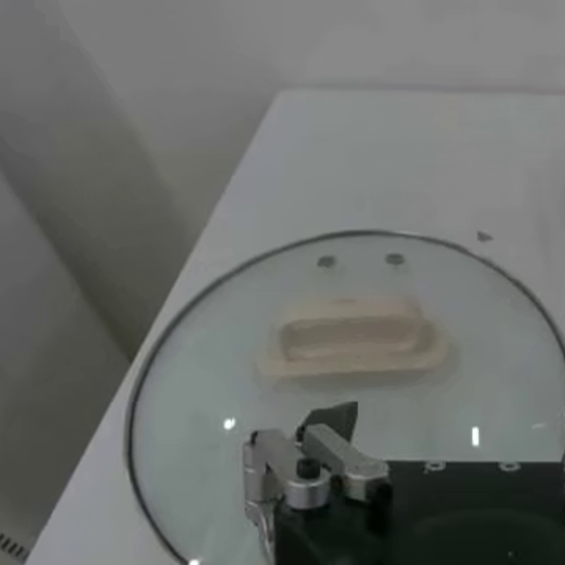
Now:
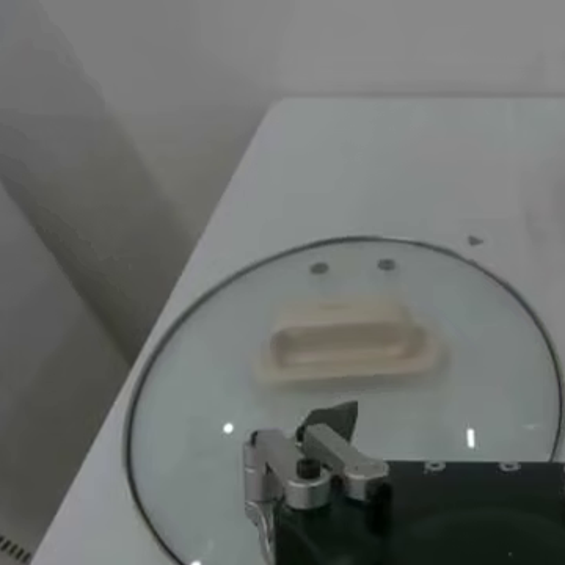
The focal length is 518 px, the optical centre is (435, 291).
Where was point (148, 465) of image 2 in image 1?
[149, 460]
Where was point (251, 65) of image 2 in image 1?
[258, 56]
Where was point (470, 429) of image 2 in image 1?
[475, 427]
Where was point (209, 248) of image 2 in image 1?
[213, 240]
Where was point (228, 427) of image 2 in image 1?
[229, 423]
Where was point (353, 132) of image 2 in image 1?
[360, 126]
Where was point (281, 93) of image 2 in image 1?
[287, 86]
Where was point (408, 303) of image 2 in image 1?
[416, 299]
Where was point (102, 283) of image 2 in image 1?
[102, 276]
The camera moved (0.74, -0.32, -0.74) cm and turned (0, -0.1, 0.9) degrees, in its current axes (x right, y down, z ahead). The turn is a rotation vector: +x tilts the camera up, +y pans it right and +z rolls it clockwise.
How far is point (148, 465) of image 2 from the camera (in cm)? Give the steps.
Same point in image 1: (149, 460)
Lens distortion: small
With the camera's turn undone = (149, 460) rotated by (0, 0.1, -0.9) degrees = (153, 464)
Shift in x = 153 - 148 = 5 px, too small to triangulate
Estimated depth: about 30.6 cm
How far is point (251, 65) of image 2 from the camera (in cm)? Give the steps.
Same point in image 1: (258, 56)
Lens distortion: small
With the camera's turn undone = (258, 56) rotated by (0, 0.1, -0.9) degrees = (255, 59)
Shift in y = 59 - 65 = -6 px, too small to triangulate
Estimated depth: about 60.9 cm
